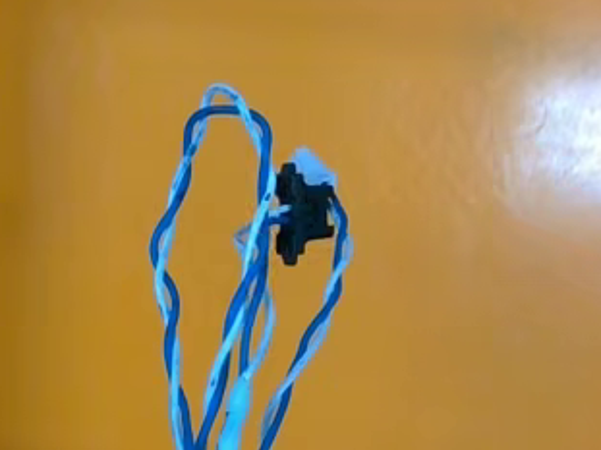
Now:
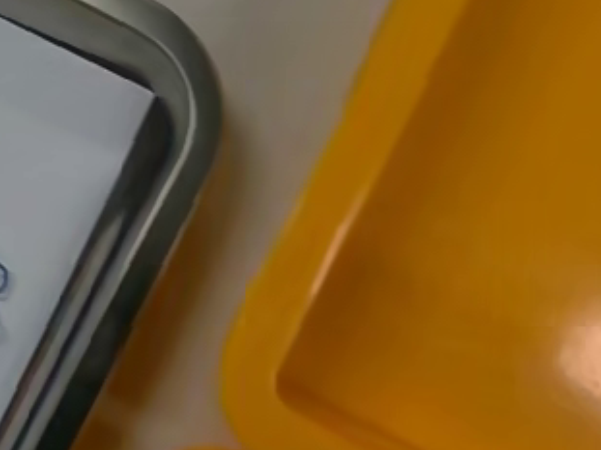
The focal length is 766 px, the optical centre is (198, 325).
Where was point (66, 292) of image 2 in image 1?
out of view
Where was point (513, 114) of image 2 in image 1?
[75, 271]
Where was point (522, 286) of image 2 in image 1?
[152, 429]
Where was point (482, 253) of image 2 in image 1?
[100, 414]
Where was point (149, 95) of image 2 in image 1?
out of view
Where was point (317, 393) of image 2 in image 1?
out of view
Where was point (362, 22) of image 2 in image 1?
out of view
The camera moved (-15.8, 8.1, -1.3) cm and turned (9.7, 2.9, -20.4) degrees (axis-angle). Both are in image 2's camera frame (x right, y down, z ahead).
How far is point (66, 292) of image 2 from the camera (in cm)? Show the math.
In image 1: out of view, so can't triangulate
Estimated depth ≈ 25.2 cm
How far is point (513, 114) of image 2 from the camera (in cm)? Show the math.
In image 1: (75, 271)
Lens distortion: small
Without the rotation = (75, 271) rotated by (-9.7, -2.9, 20.4) degrees = (40, 352)
Shift in x = 40 − 513 = -473 px
Pixels from centre = 40 − 198 = -158 px
Depth = (focal length × move right − pixels from centre × move ahead) / shift = (766 × (-15.8) − (-158) × (-1.3)) / (-473) = (-12102.8 − 205.4) / (-473) = -12308.2 / (-473) = 26.0 cm
